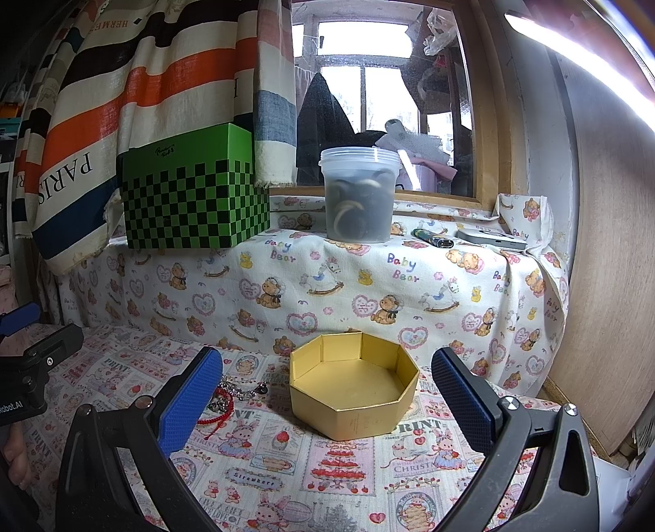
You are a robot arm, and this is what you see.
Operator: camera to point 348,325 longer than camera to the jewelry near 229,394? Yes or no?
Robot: Yes
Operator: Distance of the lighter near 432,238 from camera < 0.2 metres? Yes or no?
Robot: No
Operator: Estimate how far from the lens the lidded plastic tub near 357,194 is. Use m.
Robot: 0.253 metres
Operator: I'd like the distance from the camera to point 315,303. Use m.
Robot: 0.277 metres
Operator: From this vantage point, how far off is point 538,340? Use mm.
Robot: 256 millimetres
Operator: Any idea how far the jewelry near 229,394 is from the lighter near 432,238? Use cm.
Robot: 28.2 centimetres
